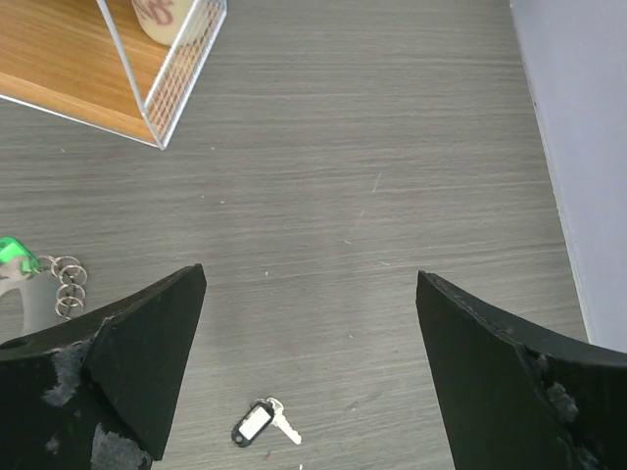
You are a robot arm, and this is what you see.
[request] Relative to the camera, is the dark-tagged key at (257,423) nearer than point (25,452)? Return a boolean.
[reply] False
